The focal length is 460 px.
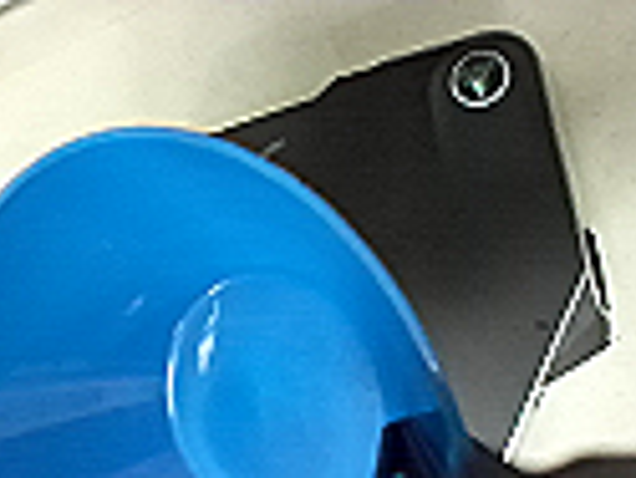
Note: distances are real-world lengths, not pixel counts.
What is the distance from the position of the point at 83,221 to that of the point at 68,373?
62 millimetres

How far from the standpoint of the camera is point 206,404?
7.60 inches

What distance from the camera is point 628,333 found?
1.916 feet

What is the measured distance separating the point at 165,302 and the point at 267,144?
1.149ft

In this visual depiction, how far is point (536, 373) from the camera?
1.197 feet

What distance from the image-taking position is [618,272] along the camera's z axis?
592 mm

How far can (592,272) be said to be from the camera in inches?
14.52

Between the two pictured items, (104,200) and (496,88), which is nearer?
(104,200)

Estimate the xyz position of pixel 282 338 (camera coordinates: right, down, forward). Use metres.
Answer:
(-0.013, 0.039, 0.180)

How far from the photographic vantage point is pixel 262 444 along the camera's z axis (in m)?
0.179

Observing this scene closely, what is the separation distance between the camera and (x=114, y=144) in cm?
14.5

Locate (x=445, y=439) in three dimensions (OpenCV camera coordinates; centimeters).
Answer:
(2.6, 4.0, 9.1)

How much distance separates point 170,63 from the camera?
0.909 meters

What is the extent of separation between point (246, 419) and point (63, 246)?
3.71 inches

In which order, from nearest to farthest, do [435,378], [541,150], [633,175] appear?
1. [435,378]
2. [541,150]
3. [633,175]

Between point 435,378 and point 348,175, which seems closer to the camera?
point 435,378

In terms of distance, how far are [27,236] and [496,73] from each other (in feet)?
1.283

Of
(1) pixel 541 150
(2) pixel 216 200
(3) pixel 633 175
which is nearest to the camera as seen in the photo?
(2) pixel 216 200

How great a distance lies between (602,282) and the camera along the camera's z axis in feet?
1.258

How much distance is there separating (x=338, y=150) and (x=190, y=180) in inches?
13.37

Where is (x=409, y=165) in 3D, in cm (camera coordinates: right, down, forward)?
(8.9, -7.2, 44.1)

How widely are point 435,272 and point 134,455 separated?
11.69 inches
